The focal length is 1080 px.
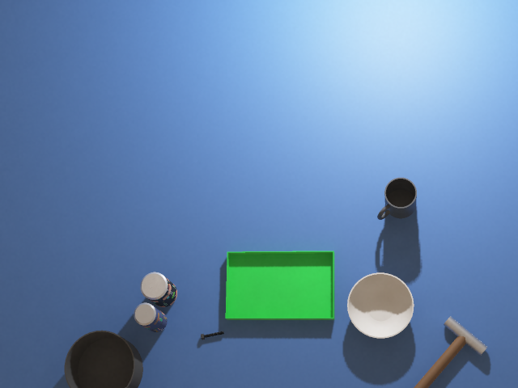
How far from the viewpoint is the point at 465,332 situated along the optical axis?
2.506 meters

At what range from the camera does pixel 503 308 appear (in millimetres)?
2534

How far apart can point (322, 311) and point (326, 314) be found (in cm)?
1.2

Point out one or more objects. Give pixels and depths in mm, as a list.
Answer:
- can [159, 289]: 2525 mm
- mug [399, 199]: 2628 mm

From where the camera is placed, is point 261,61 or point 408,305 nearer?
point 408,305

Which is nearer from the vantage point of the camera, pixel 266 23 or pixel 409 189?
pixel 409 189

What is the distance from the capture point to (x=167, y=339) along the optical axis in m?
2.618

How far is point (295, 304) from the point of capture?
2596 mm

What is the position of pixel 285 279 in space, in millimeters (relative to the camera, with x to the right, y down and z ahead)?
(64, 207, 2615)

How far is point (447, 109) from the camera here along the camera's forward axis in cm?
267.4

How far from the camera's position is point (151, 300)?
2537mm

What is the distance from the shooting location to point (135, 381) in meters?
2.546

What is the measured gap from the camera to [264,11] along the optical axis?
9.198ft

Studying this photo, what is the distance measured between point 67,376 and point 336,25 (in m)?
1.106

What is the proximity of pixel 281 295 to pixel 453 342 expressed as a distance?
42.3 centimetres

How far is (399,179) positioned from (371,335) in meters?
0.373

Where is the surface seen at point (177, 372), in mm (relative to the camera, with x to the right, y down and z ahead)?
(-196, 430, 2594)
